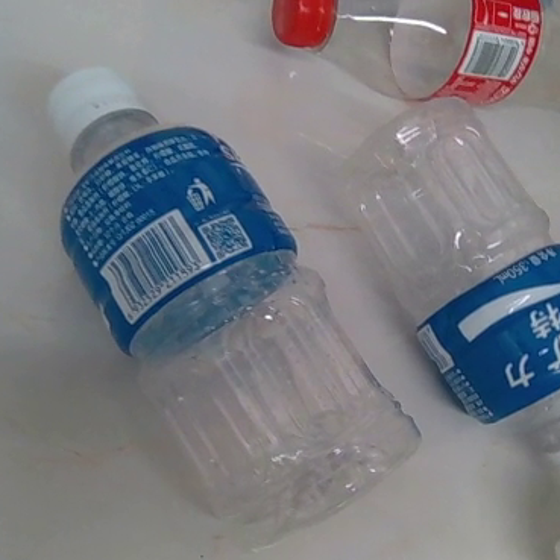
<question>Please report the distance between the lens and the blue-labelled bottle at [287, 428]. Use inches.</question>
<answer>The blue-labelled bottle at [287, 428] lies at roughly 6.1 inches from the camera.</answer>
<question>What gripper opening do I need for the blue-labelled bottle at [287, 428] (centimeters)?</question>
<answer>To fit around the blue-labelled bottle at [287, 428], the fingers should spread 6.0 centimeters.</answer>
